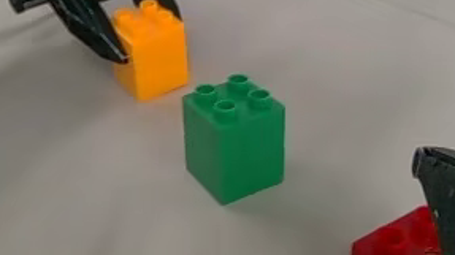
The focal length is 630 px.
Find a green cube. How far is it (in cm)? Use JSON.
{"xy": [235, 122], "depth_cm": 24.2}
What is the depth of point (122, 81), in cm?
34.9
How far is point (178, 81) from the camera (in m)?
0.342
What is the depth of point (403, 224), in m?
0.180
